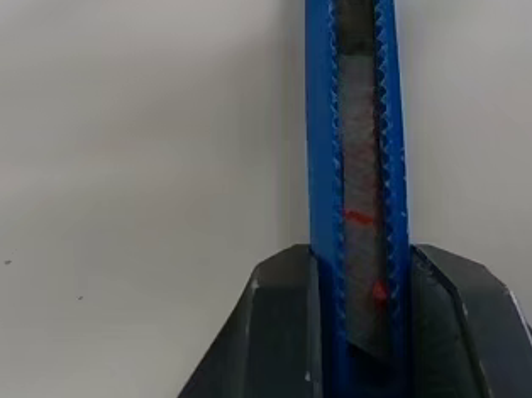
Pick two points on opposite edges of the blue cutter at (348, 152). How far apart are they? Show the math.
Real size: about 1.4 cm
Endpoints: (309, 154), (404, 150)
Size in pixels = sqrt((404 - 309)^2 + (154 - 150)^2) = 95 px
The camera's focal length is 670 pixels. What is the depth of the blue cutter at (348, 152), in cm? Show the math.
Distance from the camera = focal length * real size / size in pixels = 670 * 1.4 / 95 = 9.9 cm
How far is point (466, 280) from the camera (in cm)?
7.9
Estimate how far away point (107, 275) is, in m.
0.10
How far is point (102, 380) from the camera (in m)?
0.10
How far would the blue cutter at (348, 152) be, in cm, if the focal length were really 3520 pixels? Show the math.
Distance from the camera = focal length * real size / size in pixels = 3520 * 1.4 / 95 = 51.9 cm
